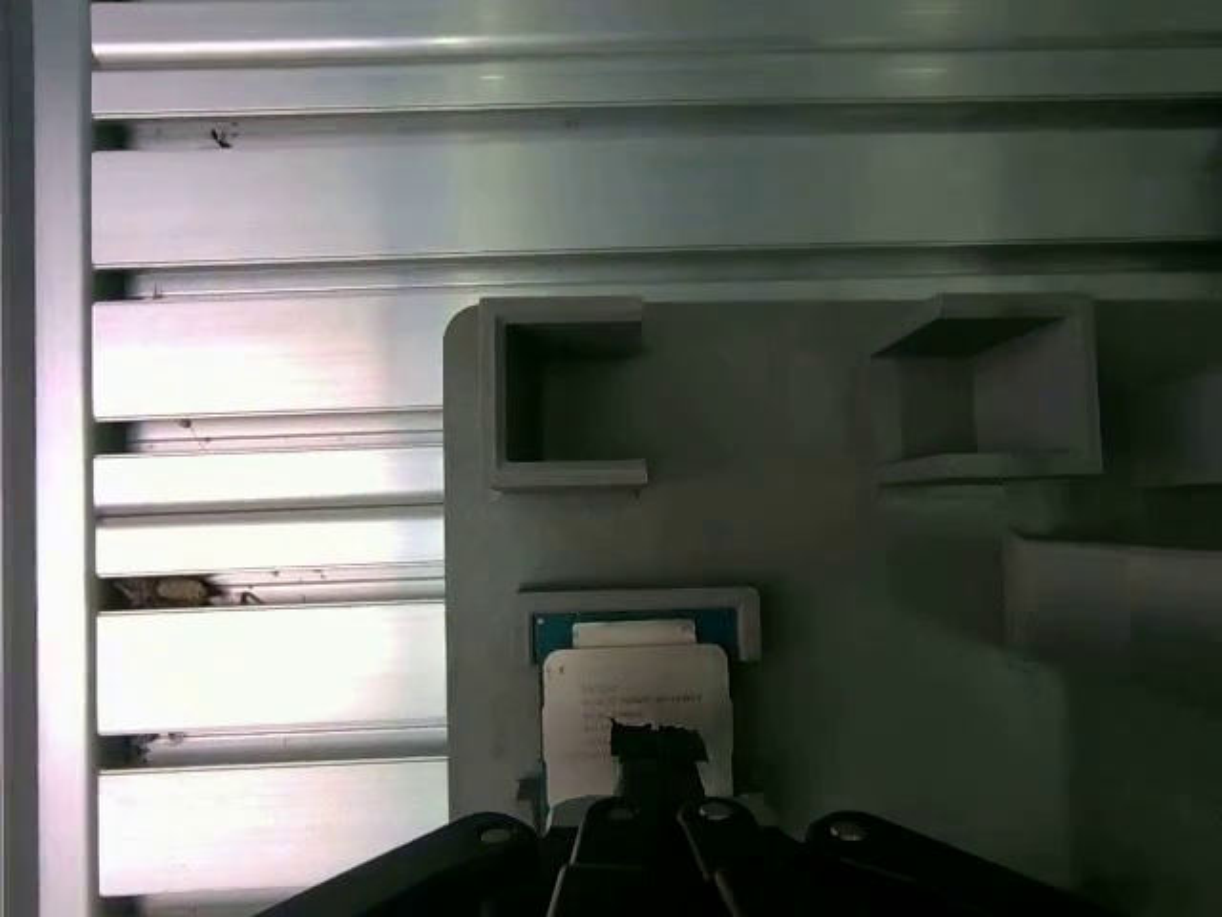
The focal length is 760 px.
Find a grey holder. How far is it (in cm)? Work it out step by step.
Pixel: (982, 386)
Edge pixels: (871, 392), (1094, 381)
Size in the image = sqrt((1094 - 871)**2 + (392 - 381)**2) = 223 px
True size ~ 5.0 cm
Distance from the camera = focal length * true size / size in the image = 760 * 5.0 / 223 = 17.0 cm
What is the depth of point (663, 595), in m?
0.18
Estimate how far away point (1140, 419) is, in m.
0.19
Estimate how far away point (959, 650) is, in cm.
19.0
